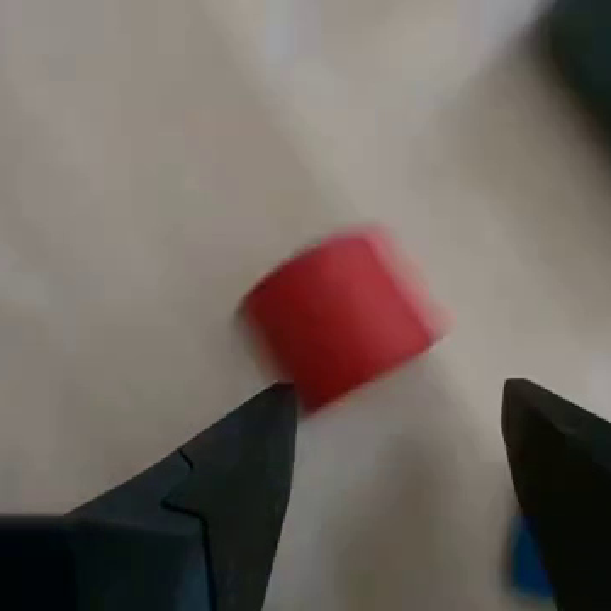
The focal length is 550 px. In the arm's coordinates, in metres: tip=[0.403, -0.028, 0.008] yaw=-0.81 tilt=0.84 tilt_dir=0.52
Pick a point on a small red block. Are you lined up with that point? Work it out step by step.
Small red block: at (340, 318)
Going straight down, the gripper lands at: (376, 422)
Error right in the image ≈ -0.013 m
Error up in the image ≈ 0.017 m
Image right, in the arm's axes = (cos(yaw), sin(yaw)) = (cos(-0.81), sin(-0.81)) = (0.689, -0.724)
Image up, in the arm's axes = (-sin(yaw), cos(yaw)) = (0.724, 0.689)
Move = error right · image right + error up · image up = -0.013 · (0.689, -0.724) + 0.017 · (0.724, 0.689) = (0.003, 0.021) m
Target = tip + move = (0.403, -0.028) + (0.003, 0.021) = (0.406, -0.007) m
Length of the move = √(0.003² + 0.021²) = 0.021 m
Lined up (within 0.02 m)? 0.021 ≥ 0.02, so no
